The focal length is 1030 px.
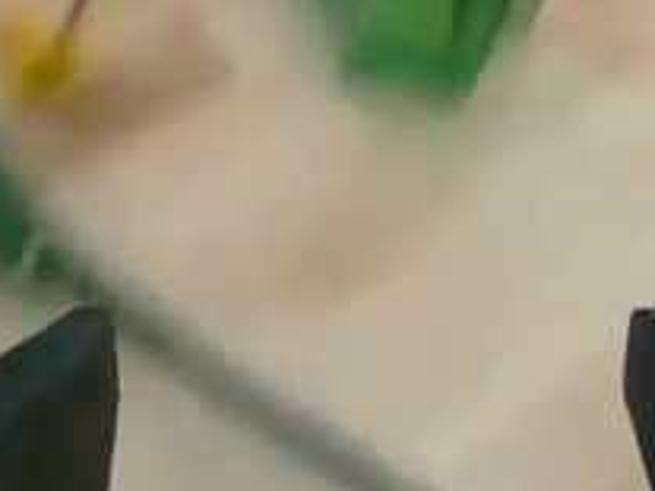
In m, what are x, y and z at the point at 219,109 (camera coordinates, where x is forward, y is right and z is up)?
(0.266, -0.028, 0.036)

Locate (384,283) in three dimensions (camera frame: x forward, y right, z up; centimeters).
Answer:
(26.0, 1.4, -0.9)

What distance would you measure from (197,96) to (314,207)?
4.3 cm

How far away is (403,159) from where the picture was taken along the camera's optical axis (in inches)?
10.65

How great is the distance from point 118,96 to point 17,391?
0.189 meters

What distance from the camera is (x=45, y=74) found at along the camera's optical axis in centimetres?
25.8

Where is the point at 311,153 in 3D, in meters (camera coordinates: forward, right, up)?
(0.267, -0.004, 0.024)

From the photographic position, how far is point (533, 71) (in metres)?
0.284

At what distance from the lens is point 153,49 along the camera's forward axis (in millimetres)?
268

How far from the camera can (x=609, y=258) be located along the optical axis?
27.1cm

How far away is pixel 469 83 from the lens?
0.274 meters

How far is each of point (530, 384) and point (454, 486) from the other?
0.032 metres

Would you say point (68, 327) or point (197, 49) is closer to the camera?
point (68, 327)

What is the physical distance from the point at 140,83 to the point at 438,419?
0.373 feet

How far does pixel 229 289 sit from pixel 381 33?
0.253 ft

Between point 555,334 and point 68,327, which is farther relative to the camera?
point 555,334

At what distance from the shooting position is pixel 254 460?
0.243 m

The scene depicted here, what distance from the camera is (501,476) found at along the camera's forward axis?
0.824ft

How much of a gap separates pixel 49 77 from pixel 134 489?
0.105 metres

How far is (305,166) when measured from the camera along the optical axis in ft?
0.872
